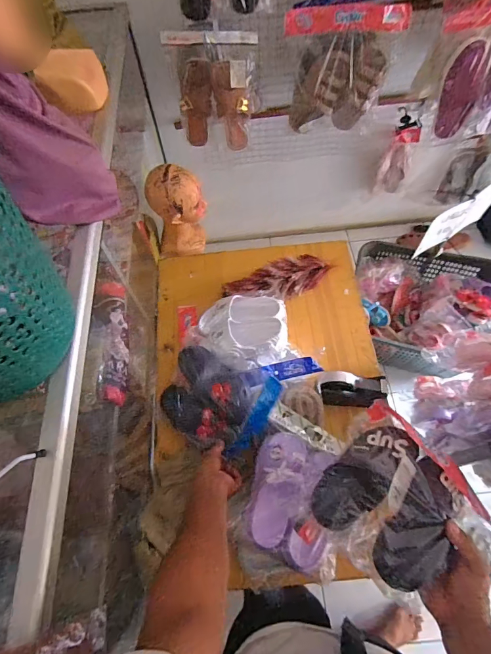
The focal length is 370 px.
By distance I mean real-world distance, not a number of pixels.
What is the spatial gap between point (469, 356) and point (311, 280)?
16.77 inches

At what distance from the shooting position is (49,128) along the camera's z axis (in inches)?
21.00

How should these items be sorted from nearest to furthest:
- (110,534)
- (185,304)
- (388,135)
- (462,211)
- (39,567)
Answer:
(39,567)
(110,534)
(185,304)
(462,211)
(388,135)

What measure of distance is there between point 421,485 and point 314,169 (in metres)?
1.51

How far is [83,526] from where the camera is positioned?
622mm

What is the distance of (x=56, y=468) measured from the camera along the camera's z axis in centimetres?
45.4

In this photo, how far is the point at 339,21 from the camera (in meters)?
0.96

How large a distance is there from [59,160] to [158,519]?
658mm

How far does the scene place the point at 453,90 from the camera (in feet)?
3.42

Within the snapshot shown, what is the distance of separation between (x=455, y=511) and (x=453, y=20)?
1186mm

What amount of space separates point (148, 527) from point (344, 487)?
0.40 m

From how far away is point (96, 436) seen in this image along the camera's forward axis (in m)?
0.69

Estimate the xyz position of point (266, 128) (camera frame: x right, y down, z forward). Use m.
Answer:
(0.085, -0.789, 1.455)

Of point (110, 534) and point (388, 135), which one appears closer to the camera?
point (110, 534)

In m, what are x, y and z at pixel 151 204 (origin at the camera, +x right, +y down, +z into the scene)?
(-0.245, -0.323, 0.961)

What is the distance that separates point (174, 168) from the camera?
3.059 feet

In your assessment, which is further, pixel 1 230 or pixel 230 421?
pixel 230 421

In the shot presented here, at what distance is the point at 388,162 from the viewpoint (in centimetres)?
157.9

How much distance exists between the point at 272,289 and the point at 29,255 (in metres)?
0.66

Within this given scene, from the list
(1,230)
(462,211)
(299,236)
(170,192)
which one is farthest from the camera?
(299,236)

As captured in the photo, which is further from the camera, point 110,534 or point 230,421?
point 230,421

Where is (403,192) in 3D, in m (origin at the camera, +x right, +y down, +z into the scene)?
(0.715, -0.608, 1.658)

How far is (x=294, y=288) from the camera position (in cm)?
100.6
